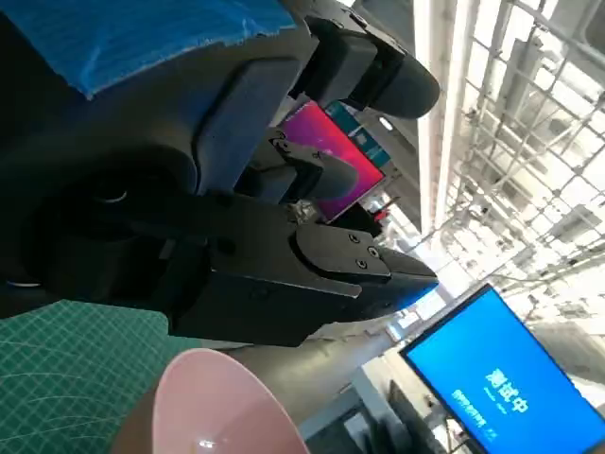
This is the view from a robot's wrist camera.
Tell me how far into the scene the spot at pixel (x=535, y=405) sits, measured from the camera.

102.6cm

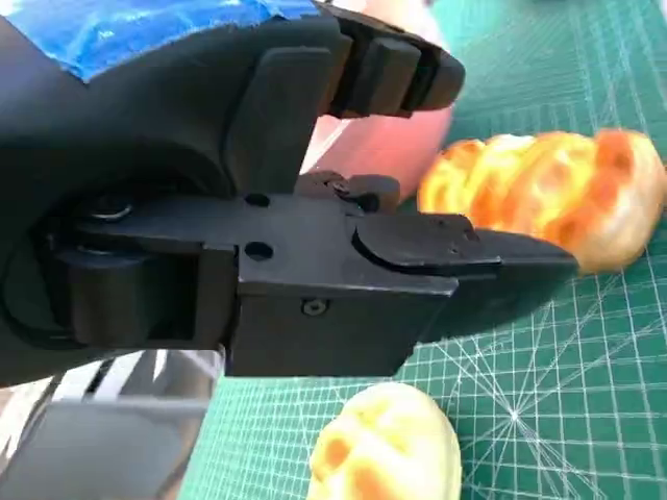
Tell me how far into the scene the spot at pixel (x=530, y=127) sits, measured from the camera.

24.6cm

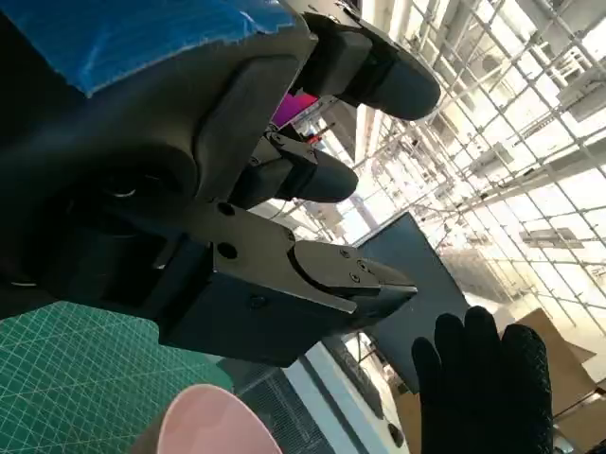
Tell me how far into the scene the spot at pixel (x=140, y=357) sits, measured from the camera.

41.5cm

